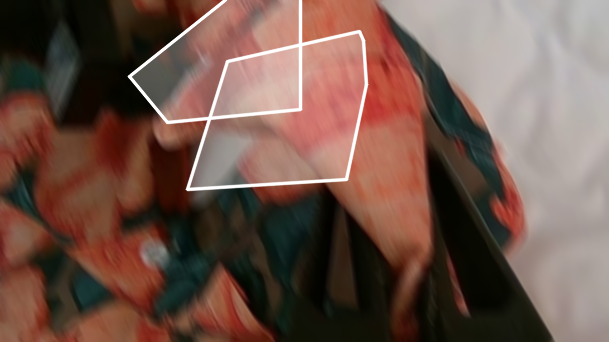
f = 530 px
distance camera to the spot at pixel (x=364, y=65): 9.3 centimetres
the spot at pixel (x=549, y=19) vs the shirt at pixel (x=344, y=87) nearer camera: The shirt at pixel (x=344, y=87)
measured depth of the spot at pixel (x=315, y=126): 9.2 centimetres
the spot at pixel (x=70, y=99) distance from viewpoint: 19.8 centimetres
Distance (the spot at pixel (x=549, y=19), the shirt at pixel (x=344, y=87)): 24.9 centimetres
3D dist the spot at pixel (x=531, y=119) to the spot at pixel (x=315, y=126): 22.3 centimetres
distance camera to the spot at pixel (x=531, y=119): 27.8 centimetres
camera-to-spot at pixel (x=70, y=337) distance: 31.1 centimetres
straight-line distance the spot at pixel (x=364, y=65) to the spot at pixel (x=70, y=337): 28.5 centimetres
